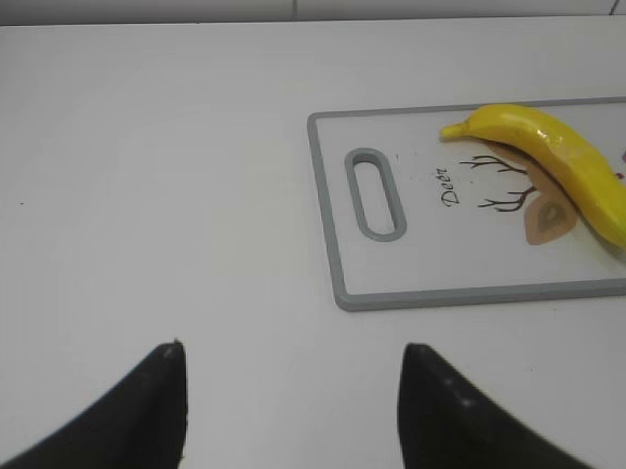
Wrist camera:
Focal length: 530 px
1. Report the distance the deer drawing lies ahead of the fingertips along the gripper's heading. Measure in millimetres.
Around 324 millimeters.
2. Would you need to slide right to line up with the deer drawing?
Yes.
3. For the banana, what's the left/right correction for the gripper in millimetres?
212 millimeters to the right.
4. Distance of the cutting board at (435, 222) from the gripper fingertips in millimetres?
Around 344 millimeters.
5. Tell me whether the jaws would still fall short of the banana once pushed 500 millimeters along their axis.
No.
6. In the camera on the hand, the banana is how much up or down from the gripper center line in millimetres?
2 millimeters up.
